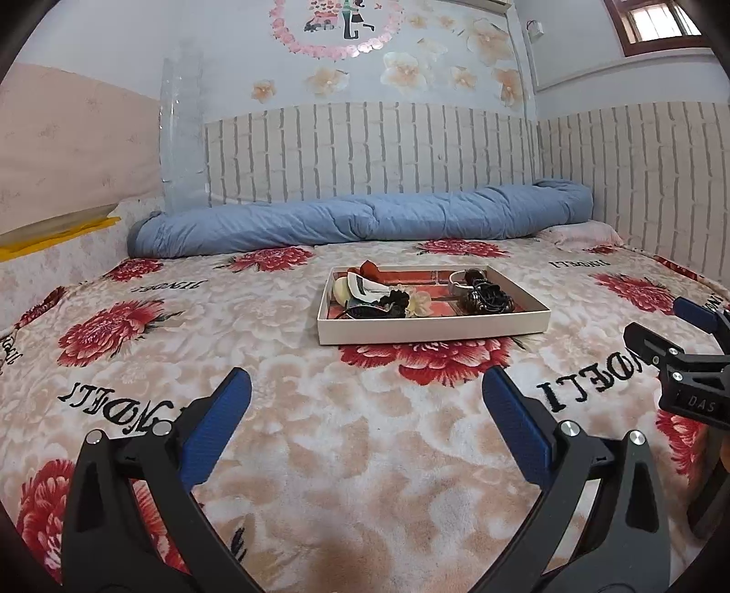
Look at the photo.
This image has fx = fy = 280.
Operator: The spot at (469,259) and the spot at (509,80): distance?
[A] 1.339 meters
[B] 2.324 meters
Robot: A
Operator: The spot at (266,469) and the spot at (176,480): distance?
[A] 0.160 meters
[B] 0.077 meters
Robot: A
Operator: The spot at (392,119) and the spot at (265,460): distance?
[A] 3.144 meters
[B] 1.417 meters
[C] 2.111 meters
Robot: B
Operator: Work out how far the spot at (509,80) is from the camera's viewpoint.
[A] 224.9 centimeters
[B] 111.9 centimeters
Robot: B
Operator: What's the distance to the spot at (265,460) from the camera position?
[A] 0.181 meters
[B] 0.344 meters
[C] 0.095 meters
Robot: A
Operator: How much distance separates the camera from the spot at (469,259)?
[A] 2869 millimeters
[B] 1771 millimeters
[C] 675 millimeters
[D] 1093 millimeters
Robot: C
